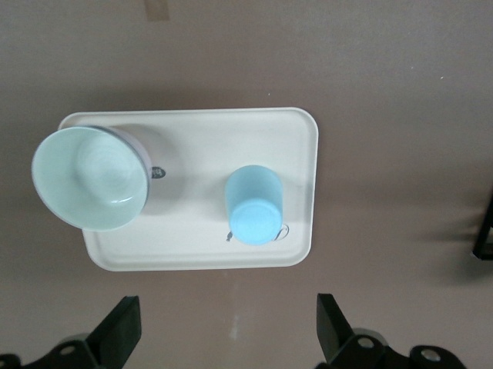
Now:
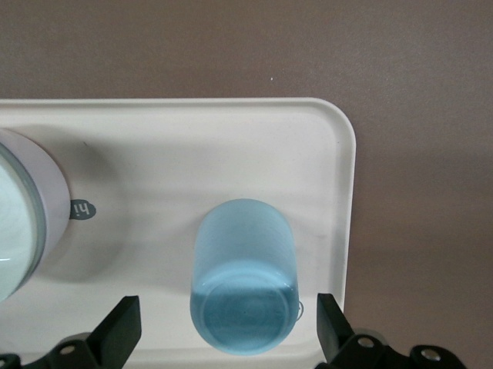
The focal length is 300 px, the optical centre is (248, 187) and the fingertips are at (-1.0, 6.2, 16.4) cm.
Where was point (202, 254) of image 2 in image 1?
[232, 196]
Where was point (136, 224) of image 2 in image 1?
[189, 181]
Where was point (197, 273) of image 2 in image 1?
[231, 205]
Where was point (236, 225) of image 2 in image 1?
[249, 180]
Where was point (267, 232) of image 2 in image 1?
[266, 184]
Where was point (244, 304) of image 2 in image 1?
[255, 219]
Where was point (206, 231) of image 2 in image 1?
[231, 184]
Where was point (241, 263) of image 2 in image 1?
[253, 199]
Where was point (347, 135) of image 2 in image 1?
[313, 128]
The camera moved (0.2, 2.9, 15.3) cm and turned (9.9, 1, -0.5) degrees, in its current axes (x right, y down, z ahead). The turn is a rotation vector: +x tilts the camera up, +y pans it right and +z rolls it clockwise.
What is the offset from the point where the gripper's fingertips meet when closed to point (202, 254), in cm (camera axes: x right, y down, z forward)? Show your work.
Same point in image 1: (232, 196)
Lens distortion: small
Corrected for the turn = (232, 196) rotated by (-9.9, -1, 0.5) degrees = (226, 249)
Shift in x = 226 − 202 = 24 px
Pixels from centre = 226 − 248 = -22 px
Depth = (focal length × move right − pixels from centre × move ahead) ÷ shift = (300 × 0.2 − (-22) × 15.3) ÷ 24 = (60 − (-336.6)) ÷ 24 = 396.6 ÷ 24 = 16.5 cm
Right of the camera = (x − centre x) × depth ÷ focal length = (202 − 248) × 16.5 ÷ 300 = -2.5 cm
Down from the camera = (y − centre y) × depth ÷ focal length = (254 − 187) × 16.5 ÷ 300 = 3.7 cm
Offset = (right, down, depth) − fingertips = (-2.5, 3.7, 16.5) − (-1.0, 6.2, 16.4) = (-1.5, -2.5, 0.1) cm
If I closed now, would that point be between the fingertips? no
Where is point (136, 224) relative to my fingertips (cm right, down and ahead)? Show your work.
Same point in image 1: (189, 181)
Lens distortion: small
Corrected for the turn = (189, 181) rotated by (-9.9, -1, 0.5) degrees = (183, 233)
Shift in x = 183 − 136 = 47 px
Pixels from centre = 183 − 248 = -65 px
Depth = (focal length × move right − pixels from centre × move ahead) ÷ shift = (300 × 0.2 − (-65) × 15.3) ÷ 47 = (60 − (-994.5)) ÷ 47 = 1054.5 ÷ 47 = 22.4 cm
Right of the camera = (x − centre x) × depth ÷ focal length = (136 − 248) × 22.4 ÷ 300 = -8.4 cm
Down from the camera = (y − centre y) × depth ÷ focal length = (224 − 187) × 22.4 ÷ 300 = 2.8 cm
Offset = (right, down, depth) − fingertips = (-8.4, 2.8, 22.4) − (-1.0, 6.2, 16.4) = (-7.4, -3.4, 6.0) cm
If I closed now, would that point be between the fingertips? no
